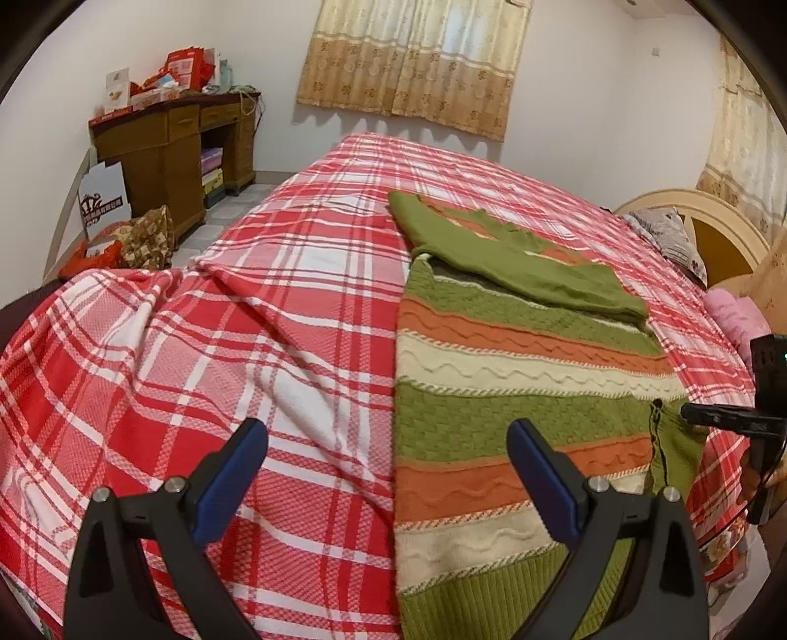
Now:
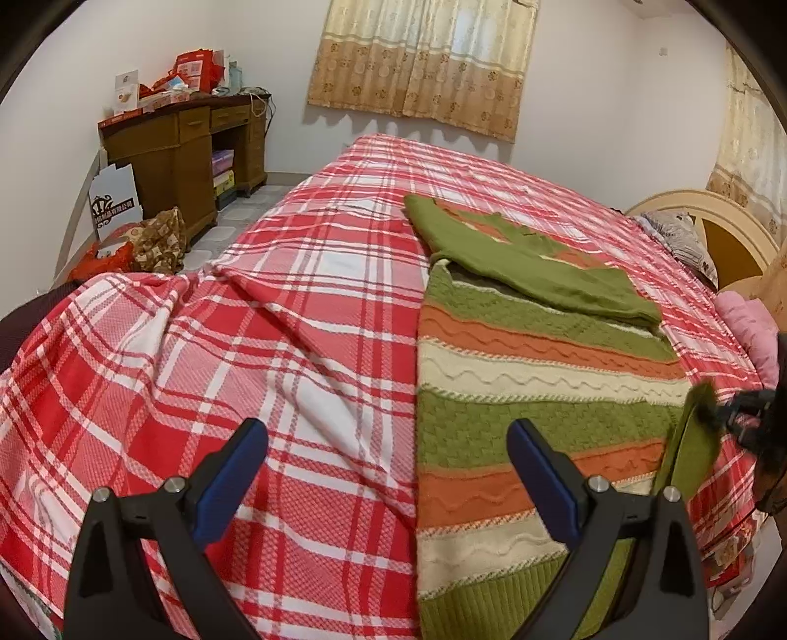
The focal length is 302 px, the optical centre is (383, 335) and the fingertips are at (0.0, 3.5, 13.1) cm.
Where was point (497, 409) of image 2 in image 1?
[477, 403]
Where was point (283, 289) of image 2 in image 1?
[263, 283]
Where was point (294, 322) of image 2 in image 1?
[273, 316]
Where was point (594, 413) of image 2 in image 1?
[579, 407]
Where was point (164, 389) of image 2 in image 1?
[145, 381]
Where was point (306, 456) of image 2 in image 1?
[283, 448]
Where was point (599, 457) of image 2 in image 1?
[584, 451]
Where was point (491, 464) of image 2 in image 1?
[472, 457]
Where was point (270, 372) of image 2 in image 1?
[249, 365]
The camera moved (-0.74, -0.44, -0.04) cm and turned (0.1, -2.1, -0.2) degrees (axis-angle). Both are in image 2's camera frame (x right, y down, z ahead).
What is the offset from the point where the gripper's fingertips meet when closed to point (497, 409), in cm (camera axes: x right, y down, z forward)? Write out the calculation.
Match in image 1: (477, 403)
Lens distortion: small
Without the rotation = (477, 403) rotated by (-0.1, 2.1, 0.2) degrees = (489, 405)
Disparity in x = 489 − 497 = -8 px, too small to triangulate
Depth by eye ≈ 19.8 cm
Right of the camera ≈ 8.0 cm
Down from the camera ≈ 5.2 cm
From the fingertips = (right, down, depth) − fingertips = (8.0, 5.2, 19.8) − (0.0, 3.5, 13.1) = (8.0, 1.7, 6.7) cm
Would closing now pinch that exact spot? no
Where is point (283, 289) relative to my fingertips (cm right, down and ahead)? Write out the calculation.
Match in image 1: (263, 283)
Lens distortion: small
Without the rotation = (263, 283) rotated by (-0.1, 2.1, 0.2) degrees = (276, 284)
Disparity in x = 276 − 283 = -7 px, too small to triangulate
Depth by eye ≈ 24.3 cm
Right of the camera ≈ -8.5 cm
Down from the camera ≈ -3.9 cm
From the fingertips = (right, down, depth) − fingertips = (-8.5, -3.9, 24.3) − (0.0, 3.5, 13.1) = (-8.5, -7.4, 11.2) cm
Would closing now pinch that exact spot? no
